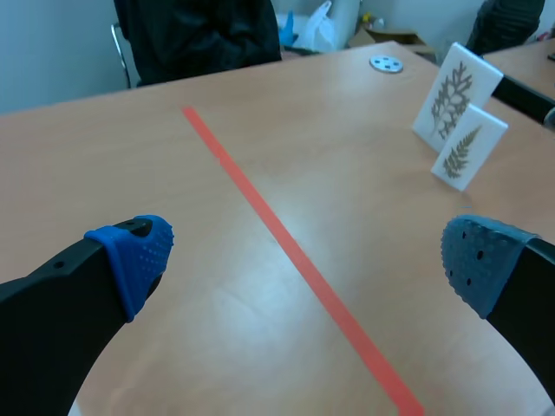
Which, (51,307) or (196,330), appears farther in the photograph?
(196,330)

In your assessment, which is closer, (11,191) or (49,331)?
(49,331)

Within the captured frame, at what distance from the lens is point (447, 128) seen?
0.522 m

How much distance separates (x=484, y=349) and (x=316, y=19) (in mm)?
1634

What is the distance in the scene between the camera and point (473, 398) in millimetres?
308

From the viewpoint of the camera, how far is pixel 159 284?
353 mm

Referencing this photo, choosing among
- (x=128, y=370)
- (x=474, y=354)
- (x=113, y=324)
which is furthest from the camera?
(x=474, y=354)

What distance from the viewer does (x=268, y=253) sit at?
390 millimetres

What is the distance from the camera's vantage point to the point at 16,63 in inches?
34.81

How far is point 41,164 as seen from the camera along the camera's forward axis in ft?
1.471

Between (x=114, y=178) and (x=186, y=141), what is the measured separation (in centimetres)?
11.7

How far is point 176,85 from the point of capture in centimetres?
60.2

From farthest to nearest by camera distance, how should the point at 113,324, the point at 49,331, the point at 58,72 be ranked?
the point at 58,72 → the point at 113,324 → the point at 49,331

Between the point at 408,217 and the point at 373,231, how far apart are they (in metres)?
0.059

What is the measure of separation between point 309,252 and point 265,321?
9.8cm

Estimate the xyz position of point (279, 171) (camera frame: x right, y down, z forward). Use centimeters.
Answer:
(-0.1, -6.2, 48.1)

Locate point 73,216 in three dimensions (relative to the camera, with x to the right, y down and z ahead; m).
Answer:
(-0.245, 0.001, 0.399)

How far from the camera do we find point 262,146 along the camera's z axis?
1.684 feet

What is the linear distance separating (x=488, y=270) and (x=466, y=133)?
42.9cm

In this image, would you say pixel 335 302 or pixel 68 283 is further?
pixel 335 302

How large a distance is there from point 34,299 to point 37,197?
0.430 m

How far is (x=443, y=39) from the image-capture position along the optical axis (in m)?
2.084

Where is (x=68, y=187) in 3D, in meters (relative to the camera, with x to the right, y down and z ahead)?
(-0.267, -0.035, 0.427)
